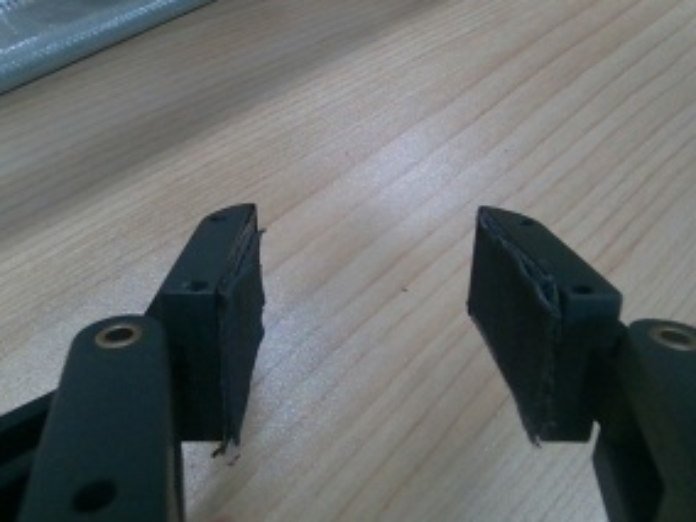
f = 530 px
Operator: From this vantage point, how far off is the point at (275,400)?
Robot: Roughly 12.6 centimetres.
Operator: Compute the depth of the point at (388,224) in camera coordinates.
Robot: About 15.3 centimetres.
Operator: farther from camera: the point at (150,143) or the point at (481,55)?
Robot: The point at (481,55), it's more distant.
Operator: Need depth of the point at (258,388) from the camera.
Robot: The camera is 12.6 centimetres from the point at (258,388).
Operator: how far away is the point at (579,167) from the camera in this shot
Robot: The point at (579,167) sits about 17.7 centimetres away.
Operator: Quick one: depth of the point at (422,35)?
Robot: About 19.1 centimetres from the camera.
